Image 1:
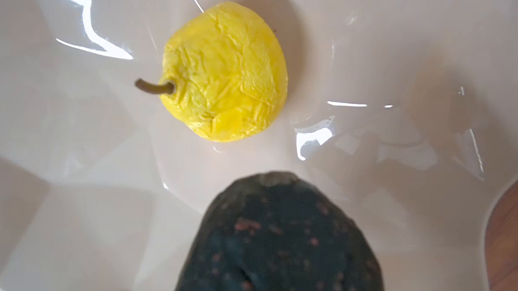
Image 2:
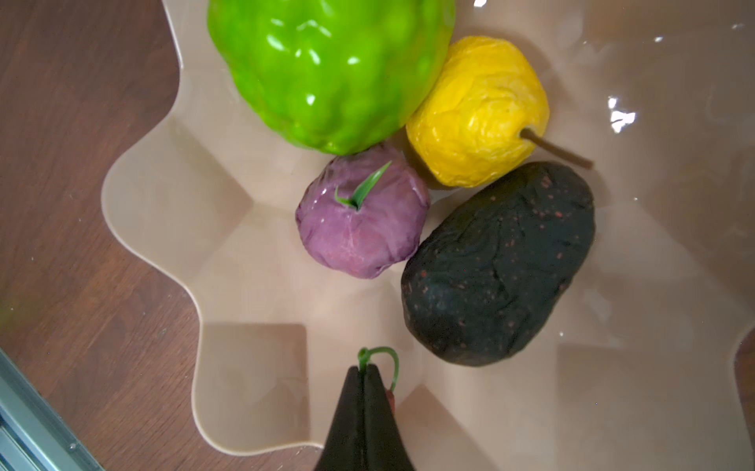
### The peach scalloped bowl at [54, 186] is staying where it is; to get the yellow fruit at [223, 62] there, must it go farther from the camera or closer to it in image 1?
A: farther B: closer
A

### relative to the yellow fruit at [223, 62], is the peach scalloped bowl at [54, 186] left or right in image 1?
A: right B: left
B

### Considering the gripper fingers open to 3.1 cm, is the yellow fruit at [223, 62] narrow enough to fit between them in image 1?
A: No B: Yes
A

